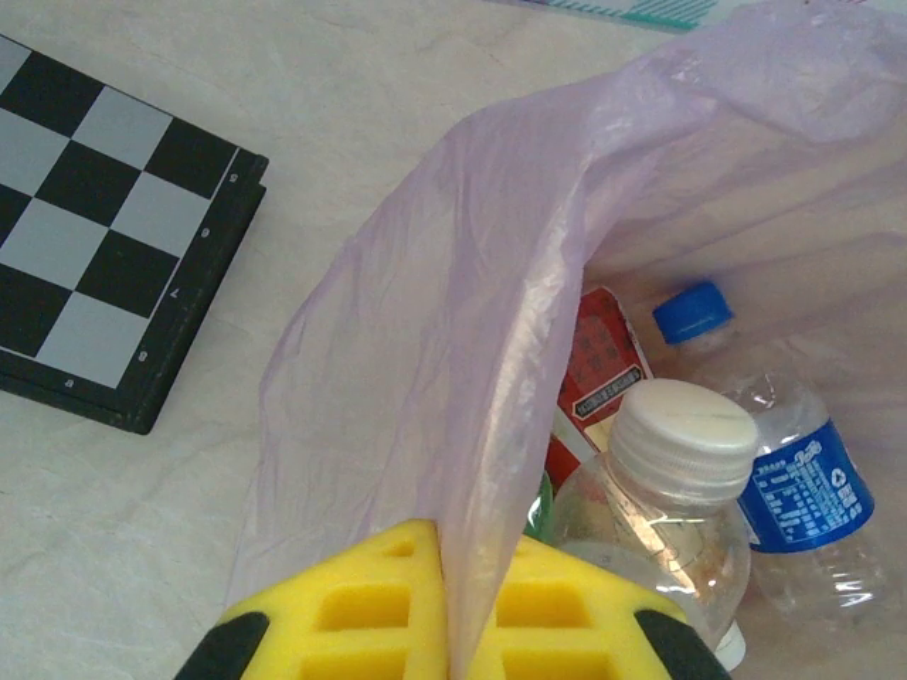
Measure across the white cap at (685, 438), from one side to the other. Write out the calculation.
True size: about 3.6 cm
Edge pixels: (664, 494), (705, 388)
Apparent size = sqrt((705 - 664)^2 + (494 - 388)^2) = 114 px
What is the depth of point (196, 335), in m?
0.347
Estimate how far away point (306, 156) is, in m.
0.399
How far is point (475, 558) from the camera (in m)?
0.070
